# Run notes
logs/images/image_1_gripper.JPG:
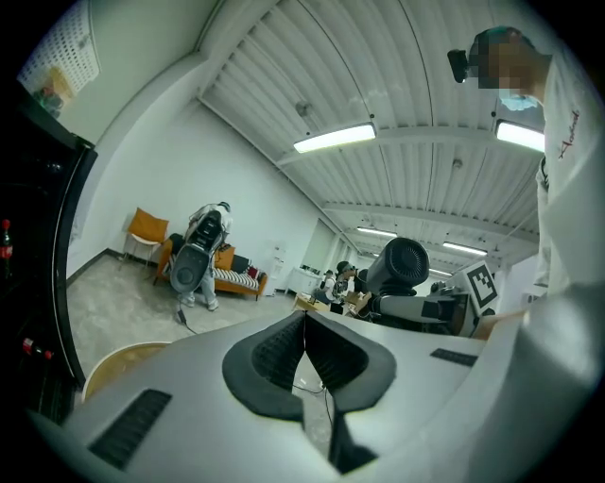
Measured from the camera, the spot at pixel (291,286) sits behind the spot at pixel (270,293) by 84 cm.
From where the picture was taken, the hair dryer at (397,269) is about 17 cm away.
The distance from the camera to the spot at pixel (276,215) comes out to 326 cm.
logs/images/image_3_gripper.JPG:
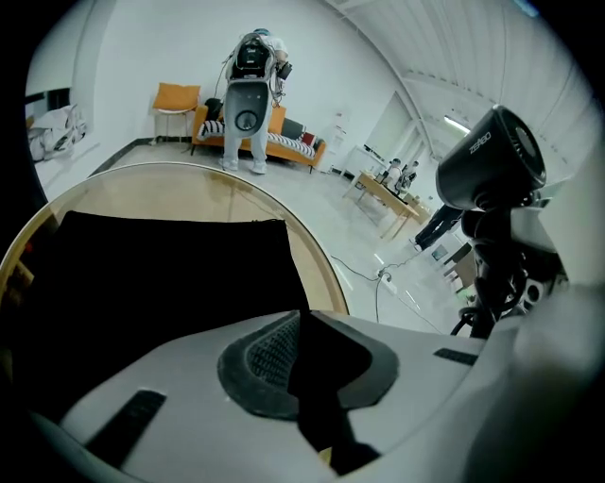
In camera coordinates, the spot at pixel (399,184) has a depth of 272 cm.
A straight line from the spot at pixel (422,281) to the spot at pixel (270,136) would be 250 cm long.
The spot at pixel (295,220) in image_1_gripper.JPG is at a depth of 374 cm.
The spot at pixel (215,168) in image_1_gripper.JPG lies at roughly 211 cm from the camera.
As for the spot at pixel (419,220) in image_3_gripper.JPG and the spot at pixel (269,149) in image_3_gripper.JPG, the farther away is the spot at pixel (419,220) in image_3_gripper.JPG.
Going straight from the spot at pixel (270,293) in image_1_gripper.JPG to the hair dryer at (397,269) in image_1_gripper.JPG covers 330 cm.
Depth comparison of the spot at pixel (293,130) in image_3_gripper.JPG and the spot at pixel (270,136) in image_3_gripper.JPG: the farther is the spot at pixel (293,130) in image_3_gripper.JPG.
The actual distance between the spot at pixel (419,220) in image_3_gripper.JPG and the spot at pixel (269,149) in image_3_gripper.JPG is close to 503 cm.
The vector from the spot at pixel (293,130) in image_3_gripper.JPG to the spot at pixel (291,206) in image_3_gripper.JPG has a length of 166 cm.
